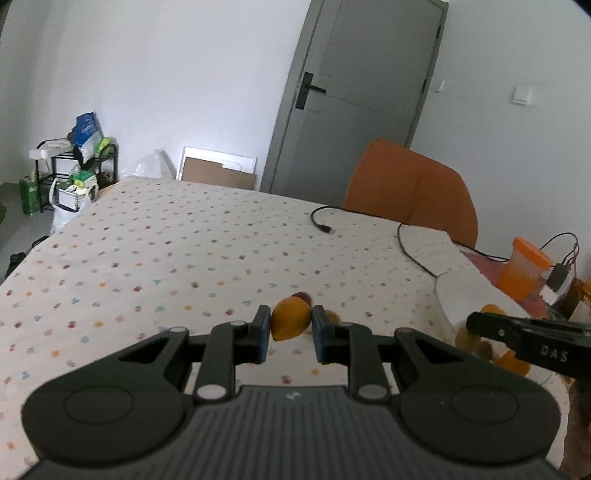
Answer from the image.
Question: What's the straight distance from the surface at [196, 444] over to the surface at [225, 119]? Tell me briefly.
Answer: About 1.68 m.

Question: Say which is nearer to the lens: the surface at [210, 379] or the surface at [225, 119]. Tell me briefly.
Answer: The surface at [210, 379], by the look of it.

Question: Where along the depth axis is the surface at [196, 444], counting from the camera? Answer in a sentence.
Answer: Its depth is about 0.04 m.

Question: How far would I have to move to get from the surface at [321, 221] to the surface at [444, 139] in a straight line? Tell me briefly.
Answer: approx 1.28 m

